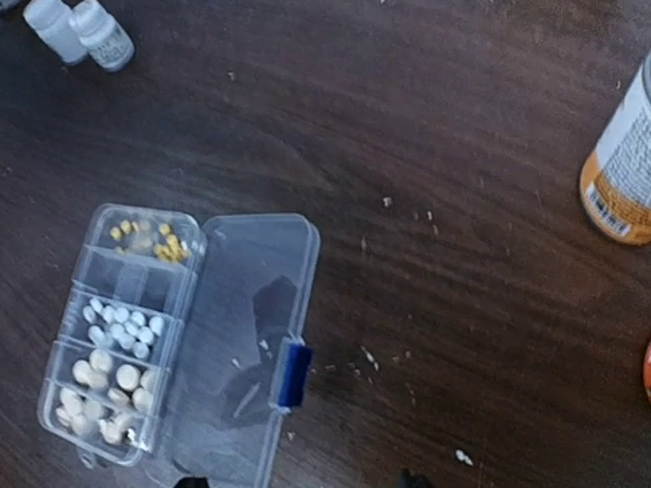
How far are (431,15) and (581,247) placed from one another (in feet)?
0.552

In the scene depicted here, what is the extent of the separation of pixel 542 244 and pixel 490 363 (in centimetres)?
6.2

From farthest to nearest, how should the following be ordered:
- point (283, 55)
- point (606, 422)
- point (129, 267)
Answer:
1. point (283, 55)
2. point (129, 267)
3. point (606, 422)

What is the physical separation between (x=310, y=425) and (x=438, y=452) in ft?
0.189

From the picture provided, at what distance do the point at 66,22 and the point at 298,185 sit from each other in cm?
23.1

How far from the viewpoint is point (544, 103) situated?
0.225 metres

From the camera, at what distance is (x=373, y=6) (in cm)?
27.0

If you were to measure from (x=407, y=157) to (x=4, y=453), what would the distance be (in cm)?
29.2

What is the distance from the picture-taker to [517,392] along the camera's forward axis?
180mm

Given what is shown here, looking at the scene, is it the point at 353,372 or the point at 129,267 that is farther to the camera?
the point at 129,267

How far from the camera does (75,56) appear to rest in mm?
303

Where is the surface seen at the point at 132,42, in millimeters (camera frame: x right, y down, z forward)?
(-140, -150, 292)

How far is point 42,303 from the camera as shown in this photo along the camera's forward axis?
238 mm

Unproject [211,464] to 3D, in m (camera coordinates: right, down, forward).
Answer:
(-0.052, 0.102, 0.189)

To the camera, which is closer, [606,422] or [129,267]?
[606,422]

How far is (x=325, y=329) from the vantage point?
20.5cm

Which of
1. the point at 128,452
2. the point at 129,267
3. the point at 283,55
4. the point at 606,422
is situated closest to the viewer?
the point at 606,422

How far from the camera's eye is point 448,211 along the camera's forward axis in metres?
0.214

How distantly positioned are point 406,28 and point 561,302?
0.183 m

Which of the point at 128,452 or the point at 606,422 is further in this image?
the point at 128,452

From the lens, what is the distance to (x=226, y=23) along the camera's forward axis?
289mm

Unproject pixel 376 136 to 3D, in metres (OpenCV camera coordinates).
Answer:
(0.027, -0.057, 0.235)

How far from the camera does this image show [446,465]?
0.175m
